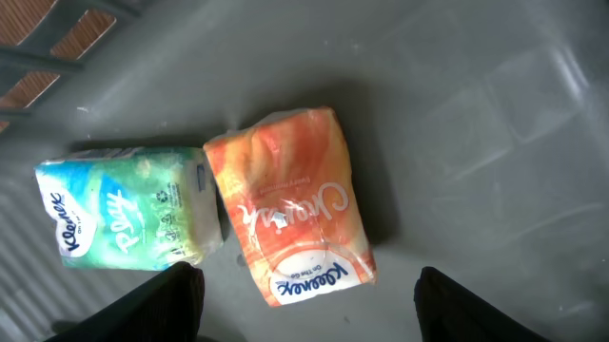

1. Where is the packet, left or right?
Left
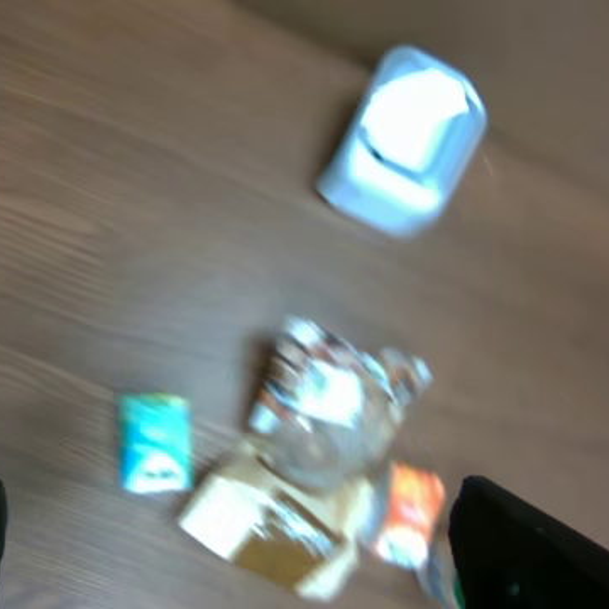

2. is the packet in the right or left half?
Left
